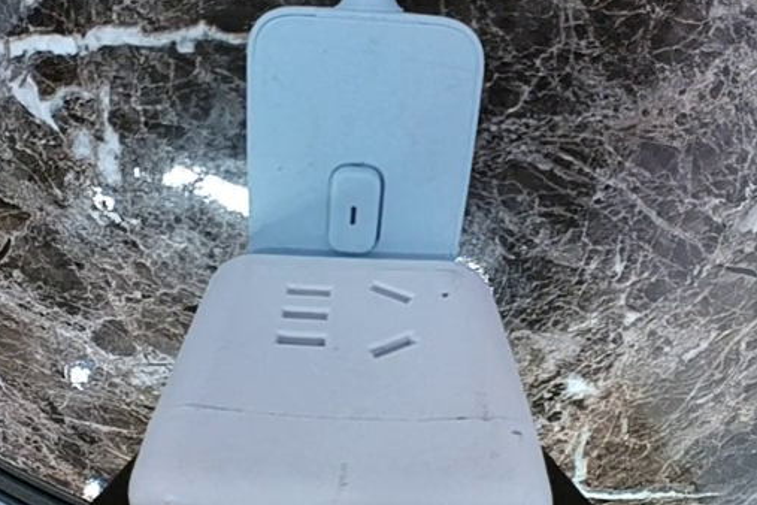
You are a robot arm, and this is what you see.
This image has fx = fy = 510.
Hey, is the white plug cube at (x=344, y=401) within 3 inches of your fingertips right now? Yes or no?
Yes.
